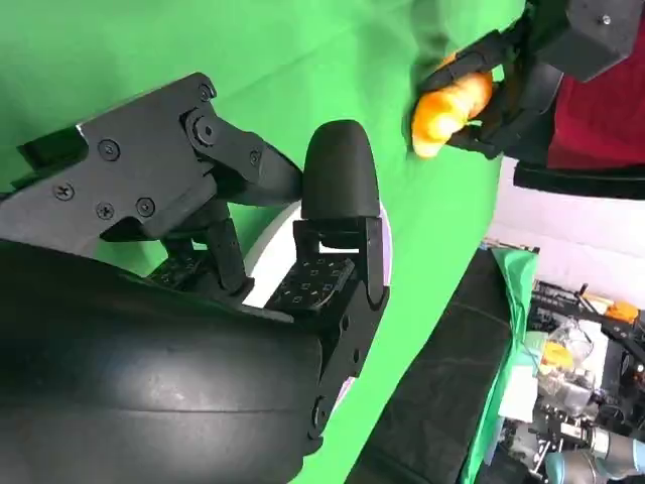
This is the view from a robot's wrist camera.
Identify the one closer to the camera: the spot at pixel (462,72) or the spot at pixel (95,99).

spot at pixel (95,99)

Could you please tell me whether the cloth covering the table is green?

Yes, it is green.

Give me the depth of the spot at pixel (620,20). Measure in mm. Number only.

245

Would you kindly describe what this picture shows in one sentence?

A black robotic gripper is positioned over a white, purple-edged round object on a green cloth, while another black gripper holds an orange-brown, bread-like item, with a cluttered workspace in the background.

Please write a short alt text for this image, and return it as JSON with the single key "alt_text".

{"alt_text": "Wrist-camera view of a black robot gripper above a green-covered table, with a second gripper grasping an orange-brown item."}

